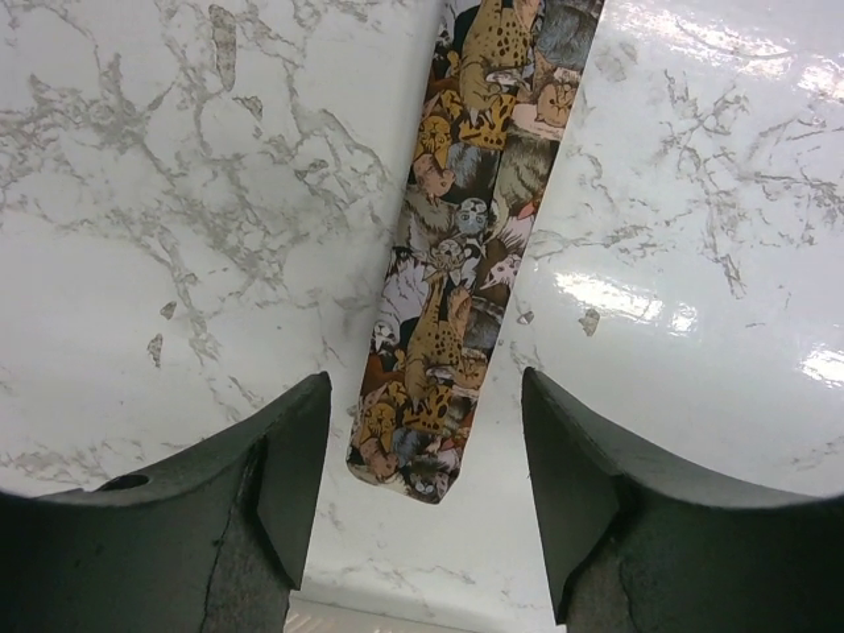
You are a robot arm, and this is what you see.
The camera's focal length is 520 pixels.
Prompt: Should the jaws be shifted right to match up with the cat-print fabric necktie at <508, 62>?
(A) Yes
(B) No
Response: A

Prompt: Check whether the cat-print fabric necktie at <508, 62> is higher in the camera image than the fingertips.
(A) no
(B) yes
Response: B

